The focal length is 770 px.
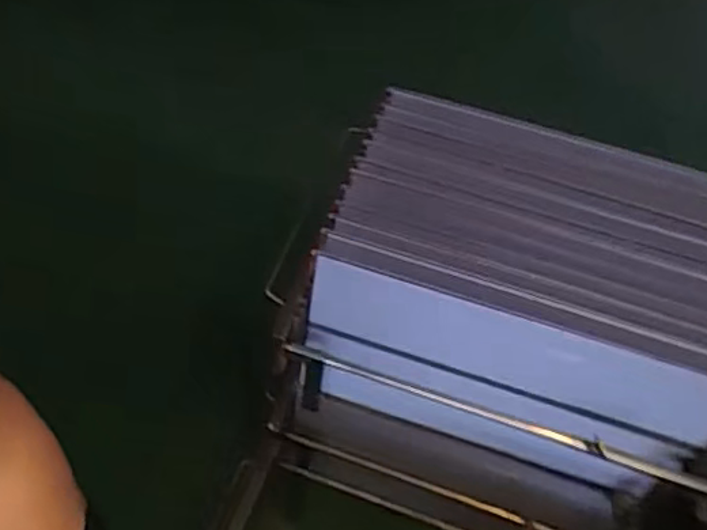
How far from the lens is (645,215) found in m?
0.926

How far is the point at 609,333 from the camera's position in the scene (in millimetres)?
825

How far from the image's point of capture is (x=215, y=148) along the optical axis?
1.354 meters

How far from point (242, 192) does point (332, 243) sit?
1.854 feet

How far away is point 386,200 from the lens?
2.921 feet

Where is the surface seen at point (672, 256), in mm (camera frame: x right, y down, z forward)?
(361, -10, 898)

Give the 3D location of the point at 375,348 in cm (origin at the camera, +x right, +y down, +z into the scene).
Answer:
(2.6, 9.9, 92.5)

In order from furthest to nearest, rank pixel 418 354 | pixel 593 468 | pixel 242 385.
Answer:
pixel 242 385 > pixel 593 468 > pixel 418 354

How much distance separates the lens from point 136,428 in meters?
1.159

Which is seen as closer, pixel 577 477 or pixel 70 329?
pixel 577 477

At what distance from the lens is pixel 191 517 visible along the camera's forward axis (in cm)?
109.3

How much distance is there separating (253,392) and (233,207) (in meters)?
0.363

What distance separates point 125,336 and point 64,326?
0.317ft

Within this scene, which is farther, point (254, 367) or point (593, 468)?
point (254, 367)

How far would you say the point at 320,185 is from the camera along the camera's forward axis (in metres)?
1.363

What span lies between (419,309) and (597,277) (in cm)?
19.8

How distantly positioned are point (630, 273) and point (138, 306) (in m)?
0.761

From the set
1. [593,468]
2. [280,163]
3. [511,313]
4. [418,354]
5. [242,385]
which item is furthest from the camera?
[280,163]

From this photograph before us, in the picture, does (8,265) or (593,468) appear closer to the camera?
(593,468)

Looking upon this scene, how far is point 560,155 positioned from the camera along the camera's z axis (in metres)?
0.960

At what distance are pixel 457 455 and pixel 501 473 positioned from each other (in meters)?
0.062

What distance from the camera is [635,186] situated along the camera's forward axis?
0.946 meters

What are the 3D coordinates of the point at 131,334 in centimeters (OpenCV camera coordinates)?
(-35.8, 11.3, 123.3)
